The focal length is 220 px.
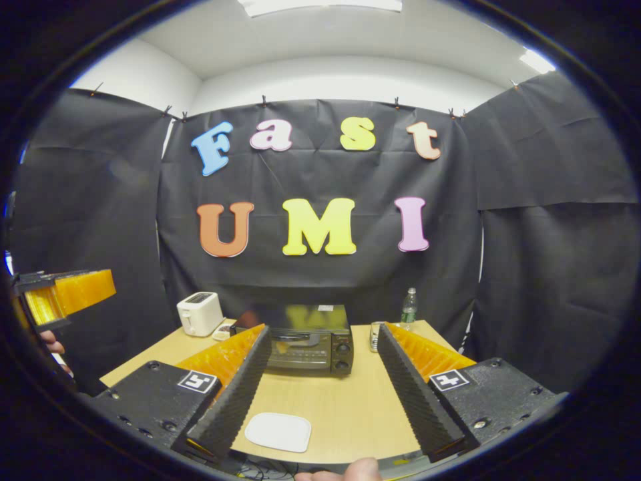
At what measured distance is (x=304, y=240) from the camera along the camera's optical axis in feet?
3.32

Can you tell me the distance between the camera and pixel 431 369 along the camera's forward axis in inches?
3.10

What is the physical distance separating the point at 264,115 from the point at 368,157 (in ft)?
2.13

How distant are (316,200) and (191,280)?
0.77 meters

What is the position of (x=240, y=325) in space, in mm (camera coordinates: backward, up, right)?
(-516, -262, -222)

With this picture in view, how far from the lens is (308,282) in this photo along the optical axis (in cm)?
98.6

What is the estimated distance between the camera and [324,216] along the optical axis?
101.2 centimetres

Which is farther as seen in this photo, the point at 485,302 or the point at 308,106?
the point at 308,106

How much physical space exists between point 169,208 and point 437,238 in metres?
1.36

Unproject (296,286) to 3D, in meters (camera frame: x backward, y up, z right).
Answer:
(-0.984, -0.244, -0.115)

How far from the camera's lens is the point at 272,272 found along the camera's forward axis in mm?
994

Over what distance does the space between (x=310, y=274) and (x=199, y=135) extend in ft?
3.46

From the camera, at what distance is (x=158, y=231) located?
0.84 m

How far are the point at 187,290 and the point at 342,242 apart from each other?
83.0 cm

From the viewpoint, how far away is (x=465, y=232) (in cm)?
96.0

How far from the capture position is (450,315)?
950 mm

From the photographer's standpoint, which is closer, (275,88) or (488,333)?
(488,333)

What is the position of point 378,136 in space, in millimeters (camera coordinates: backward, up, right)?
(-1011, 645, 314)

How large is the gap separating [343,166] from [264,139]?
0.45 metres

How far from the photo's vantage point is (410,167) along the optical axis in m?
1.00
